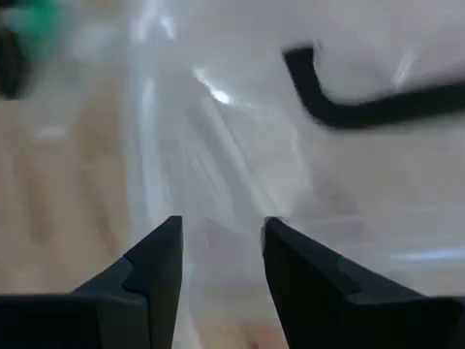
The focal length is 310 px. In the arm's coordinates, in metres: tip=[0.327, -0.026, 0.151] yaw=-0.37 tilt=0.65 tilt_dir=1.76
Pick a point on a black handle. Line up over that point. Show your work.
Black handle: at (433, 101)
Going straight down, the gripper lands at: (282, 231)
Error right in the image ~ 0.114 m
Error up in the image ~ 0.094 m
Image right, in the arm's axes = (cos(yaw), sin(yaw)) = (cos(-0.37), sin(-0.37)) = (0.932, -0.362)
Image up, in the arm's axes = (-sin(yaw), cos(yaw)) = (0.362, 0.932)
Move = error right * image right + error up * image up = 0.114 * (0.932, -0.362) + 0.094 * (0.362, 0.932) = (0.140, 0.046) m
Target = tip + move = (0.327, -0.026) + (0.140, 0.046) = (0.467, 0.020) m
Distance to move = sqrt(0.140**2 + 0.046**2) = 0.147 m
Lined up to begin with (within 0.02 m)? 0.147 >= 0.02, so no
